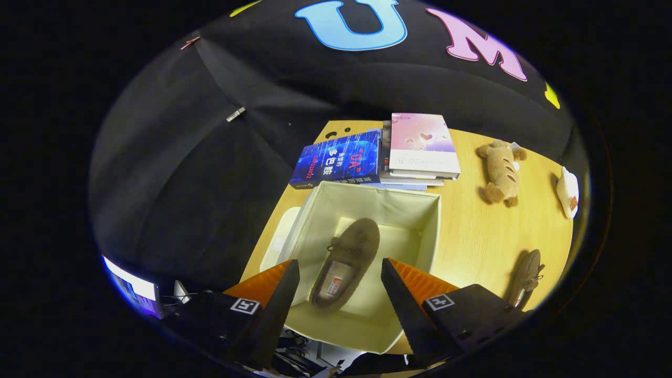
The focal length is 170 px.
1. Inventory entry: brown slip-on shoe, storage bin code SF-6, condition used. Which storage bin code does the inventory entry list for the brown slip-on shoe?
The entry lists storage bin code SF-6.
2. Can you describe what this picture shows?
A fisheye view shows a gripper with orange-marked jaws over a pale bin containing a brown shoe, on a wooden table with books, a plush toy and other shoes, against a black backdrop with colourful letters.
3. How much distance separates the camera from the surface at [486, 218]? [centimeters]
It's about 30.5 cm away.
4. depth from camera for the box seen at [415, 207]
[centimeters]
25.4 cm.
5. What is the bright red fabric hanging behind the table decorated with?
The fabric behind the table is black, not red, and it has large colourful letters on it.
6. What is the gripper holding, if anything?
Nothing visible between its jaws
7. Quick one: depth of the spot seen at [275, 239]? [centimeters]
The camera is 48.3 cm from the spot seen at [275, 239].
